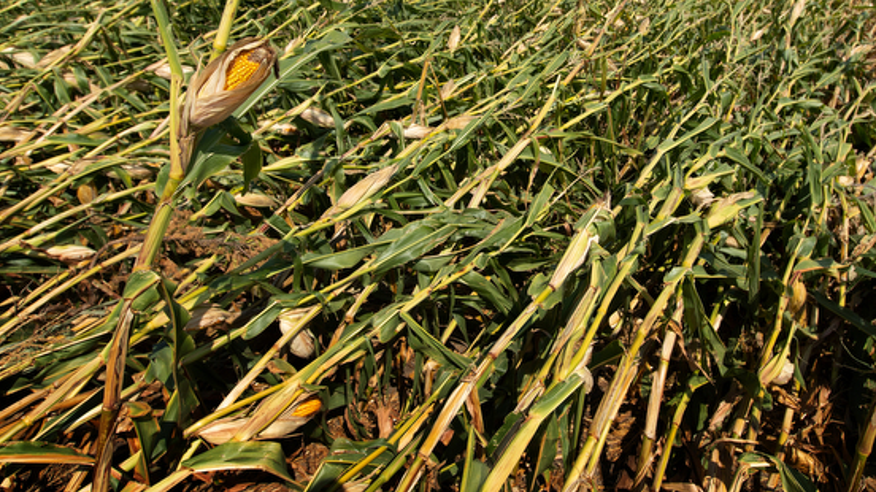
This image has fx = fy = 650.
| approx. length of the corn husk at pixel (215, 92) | 20 centimetres |
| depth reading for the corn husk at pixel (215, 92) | 87 centimetres |
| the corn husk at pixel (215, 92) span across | 7 centimetres |
